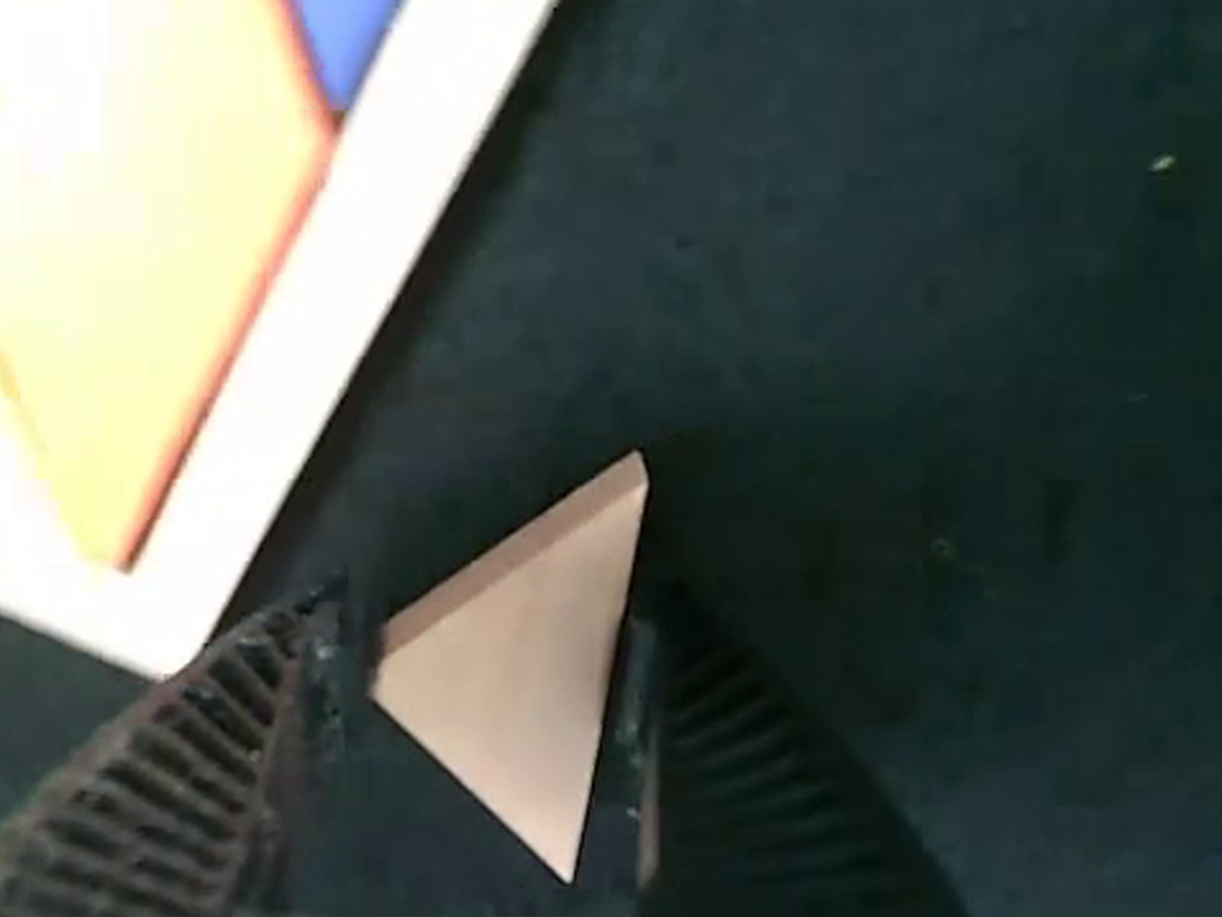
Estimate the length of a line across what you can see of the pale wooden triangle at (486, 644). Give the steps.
Physical size ≈ 2.6 cm
Endpoints: (386, 626), (610, 668)
Size in pixels = √((610 - 386)² + (668 - 626)²) = 228 px
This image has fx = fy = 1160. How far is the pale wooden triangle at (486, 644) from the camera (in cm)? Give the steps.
Depth = focal length × physical size / size in pixels = 1160 × 2.6 / 228 = 13.2 cm
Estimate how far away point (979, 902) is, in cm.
15.8
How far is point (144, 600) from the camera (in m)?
0.131
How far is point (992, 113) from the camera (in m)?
0.110
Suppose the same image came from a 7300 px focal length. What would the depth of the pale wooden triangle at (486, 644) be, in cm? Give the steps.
Depth = focal length × physical size / size in pixels = 7300 × 2.6 / 228 = 83.2 cm
